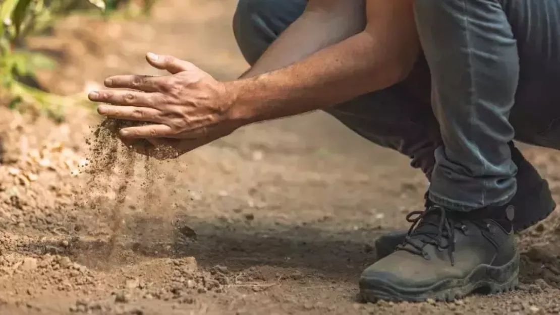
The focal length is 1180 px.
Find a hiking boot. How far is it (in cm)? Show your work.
Position in the image: (523, 204)
Endpoints: (376, 248), (547, 187)
Span in the image = sqrt((547 - 376)**2 + (248 - 187)**2) = 182 px
True span ~ 27.0 cm
Depth = focal length * true span / span in the image = 1180 * 27.0 / 182 = 175.1 cm
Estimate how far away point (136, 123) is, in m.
1.585
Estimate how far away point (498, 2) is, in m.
1.554
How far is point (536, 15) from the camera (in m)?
1.582
